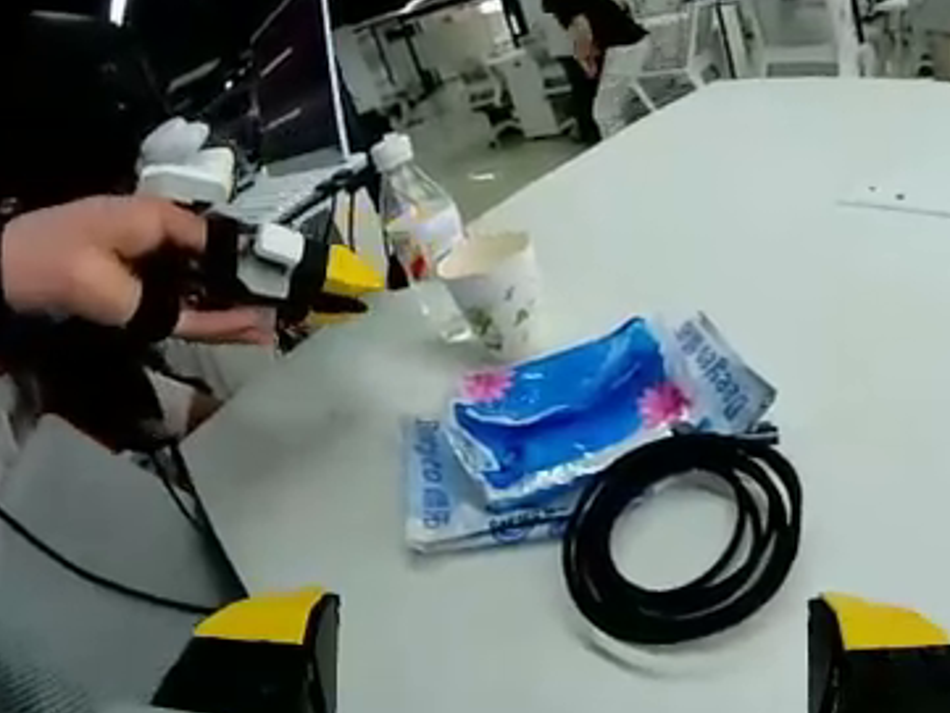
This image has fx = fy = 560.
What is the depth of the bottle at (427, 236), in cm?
44.4
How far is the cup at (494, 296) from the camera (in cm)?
40.0
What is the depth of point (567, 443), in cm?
30.3
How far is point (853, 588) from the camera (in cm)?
19.7
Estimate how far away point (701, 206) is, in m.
0.563
